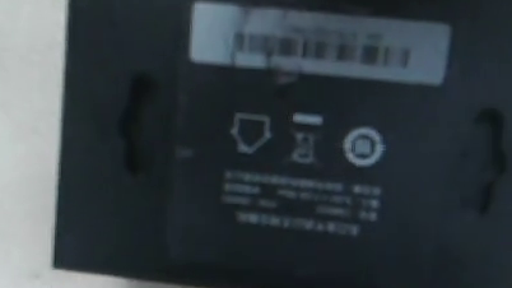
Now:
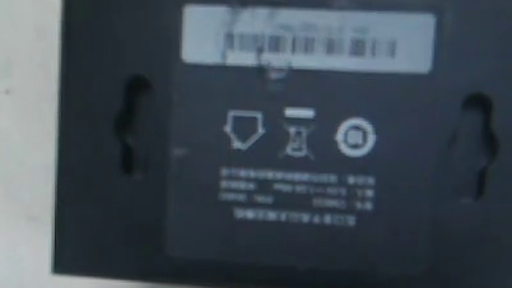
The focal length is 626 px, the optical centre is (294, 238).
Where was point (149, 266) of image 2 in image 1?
moved
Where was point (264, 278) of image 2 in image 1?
moved
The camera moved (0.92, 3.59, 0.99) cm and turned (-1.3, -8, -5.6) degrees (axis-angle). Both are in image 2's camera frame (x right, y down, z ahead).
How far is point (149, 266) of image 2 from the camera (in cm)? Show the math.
In image 1: it moved, so can't triangulate
Depth by eye ≈ 10.8 cm
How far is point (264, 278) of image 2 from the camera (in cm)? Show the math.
In image 1: it moved, so can't triangulate
Depth by eye ≈ 10.5 cm
